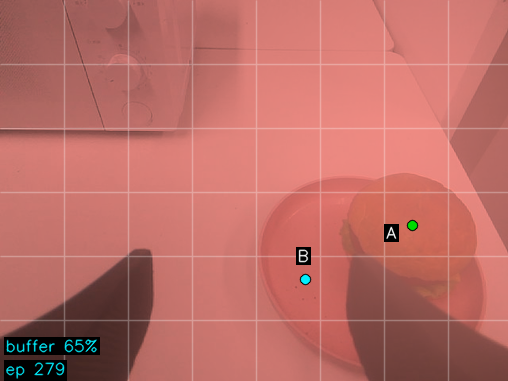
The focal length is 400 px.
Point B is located 26.1 cm from the end effector's fingertips.
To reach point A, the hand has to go right.
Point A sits 30.0 cm from the camera.
